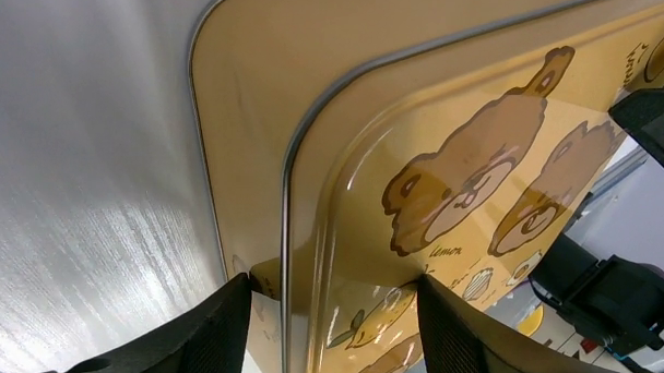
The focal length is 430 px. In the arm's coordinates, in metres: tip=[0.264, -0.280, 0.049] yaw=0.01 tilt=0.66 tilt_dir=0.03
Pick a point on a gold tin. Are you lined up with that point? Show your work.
Gold tin: at (402, 117)
Going straight down, the gripper lands at: (332, 280)
Offset right in the image ≈ 0.002 m
Offset up in the image ≈ 0.078 m
Image right, in the arm's axes = (cos(yaw), sin(yaw)) = (cos(0.01), sin(0.01)) = (1.000, 0.010)
Image up, in the arm's axes = (-sin(yaw), cos(yaw)) = (-0.010, 1.000)
Move = offset right × image right + offset up × image up = 0.002 × (1.000, 0.010) + 0.078 × (-0.010, 1.000) = (0.001, 0.078) m
Goal = tip + move = (0.264, -0.280) + (0.001, 0.078) = (0.265, -0.202) m
Length of the move = √(0.001² + 0.078²) = 0.078 m
Lined up (within 0.02 m)? 0.078 ≥ 0.02, so no
